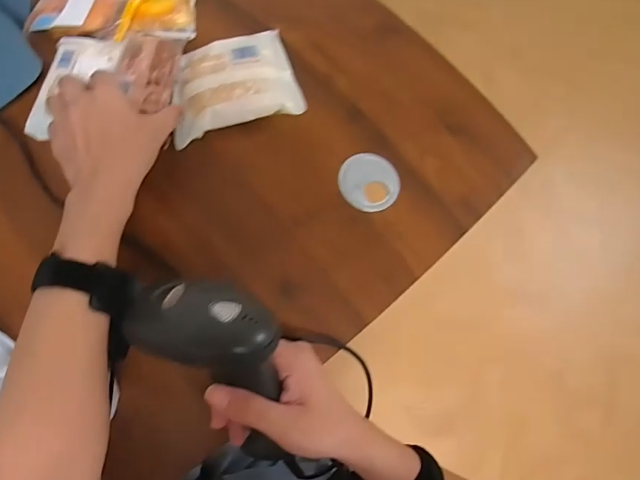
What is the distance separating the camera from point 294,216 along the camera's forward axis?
1.389ft

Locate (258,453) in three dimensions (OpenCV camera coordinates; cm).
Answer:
(-4.7, 17.8, 34.6)

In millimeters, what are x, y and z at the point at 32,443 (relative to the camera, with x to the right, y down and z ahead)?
(-161, 114, 200)

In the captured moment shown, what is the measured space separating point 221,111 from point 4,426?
1.050 ft

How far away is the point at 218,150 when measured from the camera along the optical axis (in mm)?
432

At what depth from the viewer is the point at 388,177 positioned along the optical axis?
0.44 meters

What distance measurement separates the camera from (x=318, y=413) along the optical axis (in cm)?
30.1

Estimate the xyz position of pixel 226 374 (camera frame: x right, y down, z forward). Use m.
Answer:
(-0.062, 0.092, 0.295)

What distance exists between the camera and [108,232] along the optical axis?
299 millimetres

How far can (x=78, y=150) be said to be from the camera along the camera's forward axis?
31.7 centimetres

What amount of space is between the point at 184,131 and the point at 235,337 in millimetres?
225

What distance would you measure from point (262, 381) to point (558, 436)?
131.7 centimetres

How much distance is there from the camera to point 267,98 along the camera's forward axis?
1.341 feet

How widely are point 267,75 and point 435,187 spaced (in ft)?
0.64

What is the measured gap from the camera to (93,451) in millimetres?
234

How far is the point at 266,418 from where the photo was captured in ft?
0.94
